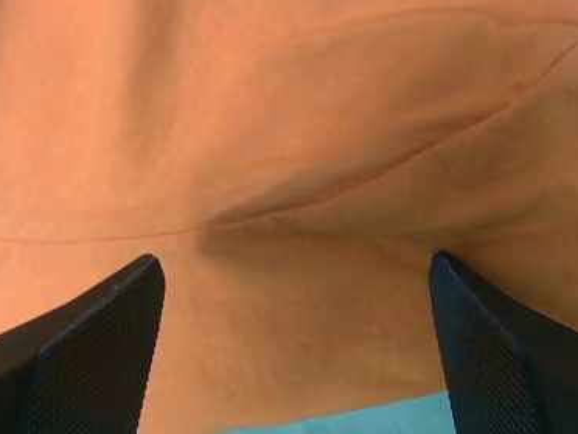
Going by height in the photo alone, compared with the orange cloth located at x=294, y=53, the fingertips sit lower.
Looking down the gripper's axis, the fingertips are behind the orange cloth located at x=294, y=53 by 0.040 metres.
